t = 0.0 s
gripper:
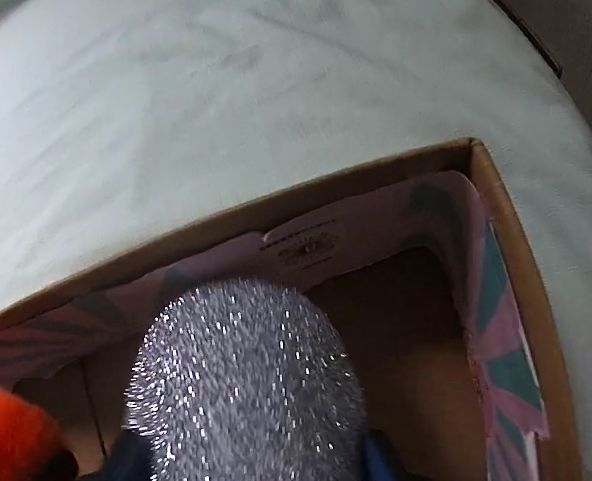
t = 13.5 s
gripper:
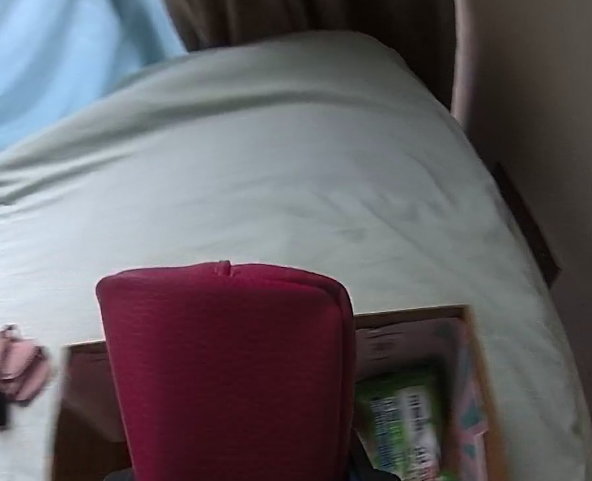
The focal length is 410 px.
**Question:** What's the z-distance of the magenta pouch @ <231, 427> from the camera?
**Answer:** Approximately 7.6 centimeters.

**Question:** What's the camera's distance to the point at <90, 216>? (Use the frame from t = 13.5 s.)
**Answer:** Approximately 46.1 centimeters.

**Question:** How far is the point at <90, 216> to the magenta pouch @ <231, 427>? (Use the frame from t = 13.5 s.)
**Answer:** Approximately 45.9 centimeters.

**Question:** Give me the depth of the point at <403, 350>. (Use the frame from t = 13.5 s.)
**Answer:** Approximately 25.9 centimeters.

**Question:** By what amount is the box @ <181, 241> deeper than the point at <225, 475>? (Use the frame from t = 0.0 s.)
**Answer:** Approximately 2.7 centimeters.

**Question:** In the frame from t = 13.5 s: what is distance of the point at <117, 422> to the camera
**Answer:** Approximately 27.7 centimeters.

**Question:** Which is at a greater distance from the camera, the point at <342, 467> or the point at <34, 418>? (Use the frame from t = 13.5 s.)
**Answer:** The point at <34, 418>.

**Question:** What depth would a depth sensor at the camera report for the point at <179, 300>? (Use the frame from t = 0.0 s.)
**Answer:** Approximately 12.3 centimeters.

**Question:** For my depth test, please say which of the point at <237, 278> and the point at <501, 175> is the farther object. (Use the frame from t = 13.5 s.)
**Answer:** The point at <501, 175>.

